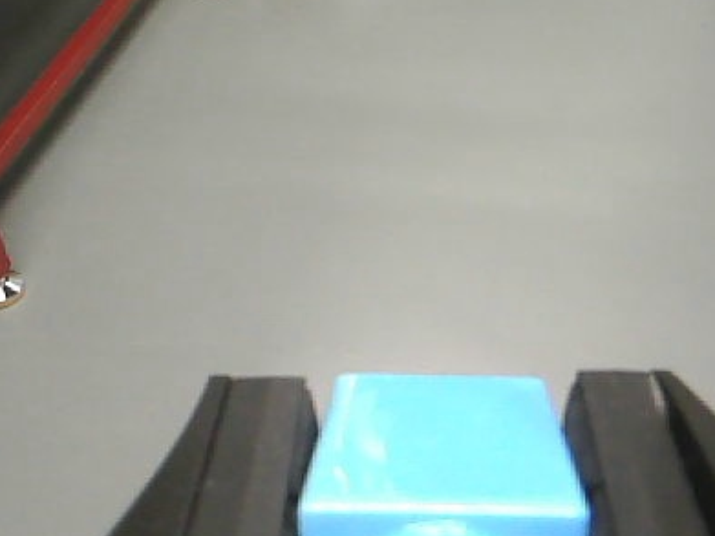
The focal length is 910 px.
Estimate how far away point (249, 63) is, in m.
2.162
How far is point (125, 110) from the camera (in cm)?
199.6
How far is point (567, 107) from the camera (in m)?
2.074
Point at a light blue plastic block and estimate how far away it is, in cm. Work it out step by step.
Location: (443, 509)
Edges: (300, 510), (587, 522)
Size in pixels = √((587 - 300)² + (522 - 510)²) = 287 px
Real size ≈ 3.0 cm
Depth = focal length × real size / size in pixels = 910 × 3.0 / 287 = 9.5 cm
